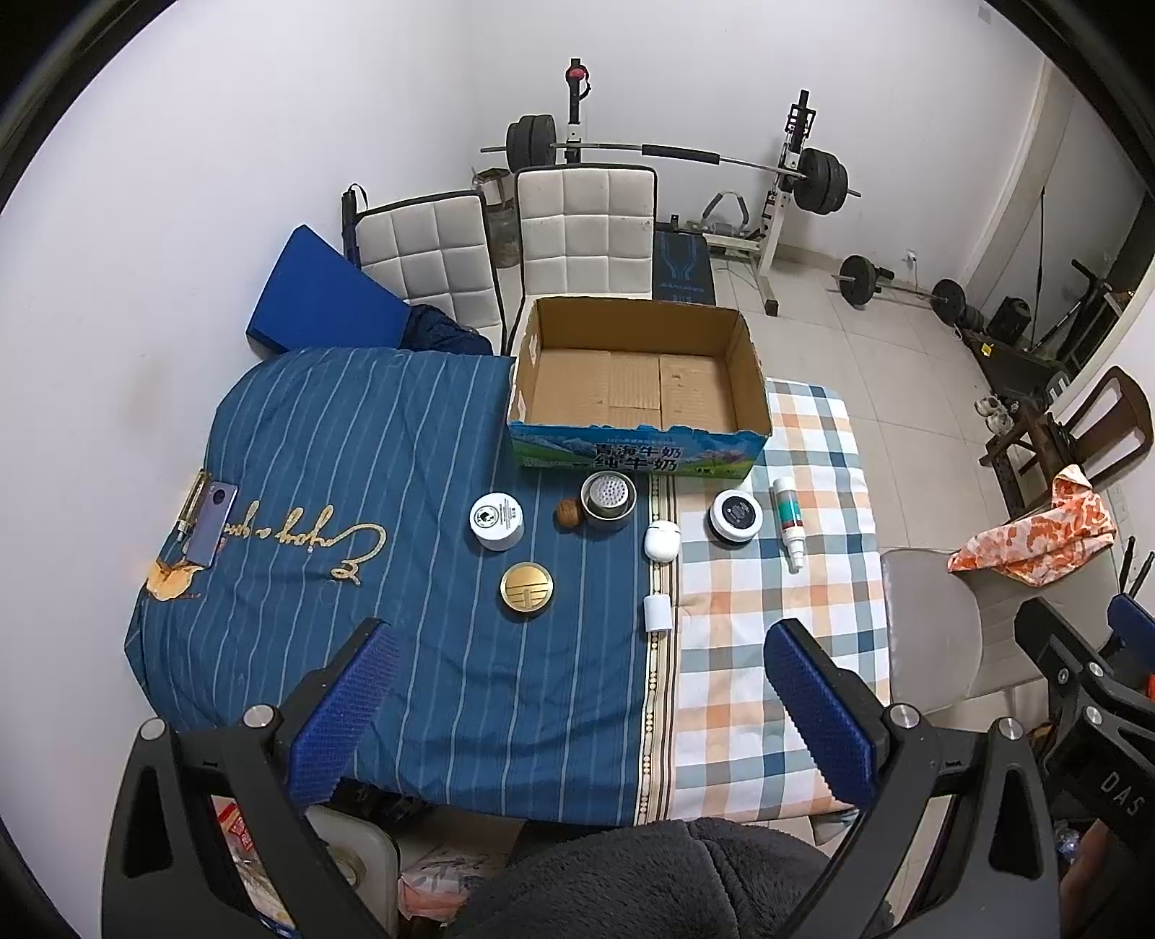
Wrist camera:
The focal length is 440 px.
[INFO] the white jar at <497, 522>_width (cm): 7.0
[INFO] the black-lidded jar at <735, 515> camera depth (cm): 55.8
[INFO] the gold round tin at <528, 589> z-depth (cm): 51.9
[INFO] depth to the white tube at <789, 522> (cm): 55.8
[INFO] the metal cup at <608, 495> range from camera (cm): 55.1
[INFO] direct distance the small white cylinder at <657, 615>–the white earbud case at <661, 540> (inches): 3.9
